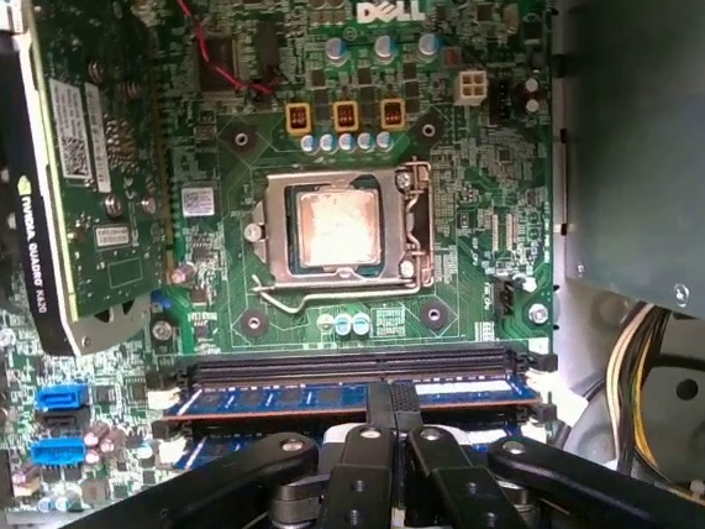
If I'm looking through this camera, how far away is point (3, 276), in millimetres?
Looks like 197 millimetres.
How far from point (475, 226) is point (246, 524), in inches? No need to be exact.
About 6 inches apart.
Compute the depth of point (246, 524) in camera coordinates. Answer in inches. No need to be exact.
4 inches from the camera.
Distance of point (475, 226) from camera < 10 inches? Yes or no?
yes
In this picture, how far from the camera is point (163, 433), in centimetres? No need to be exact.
It's about 19 centimetres away.
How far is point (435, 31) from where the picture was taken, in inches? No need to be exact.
8 inches or so.
